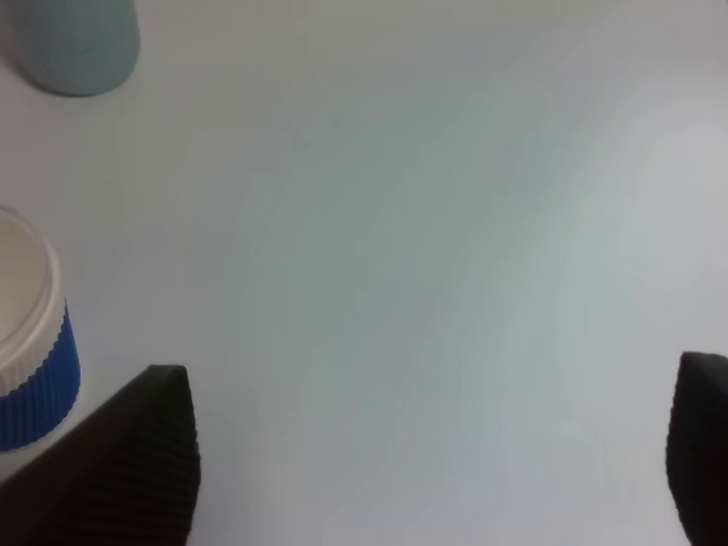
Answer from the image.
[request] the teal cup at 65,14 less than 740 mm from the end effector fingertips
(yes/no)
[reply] Yes
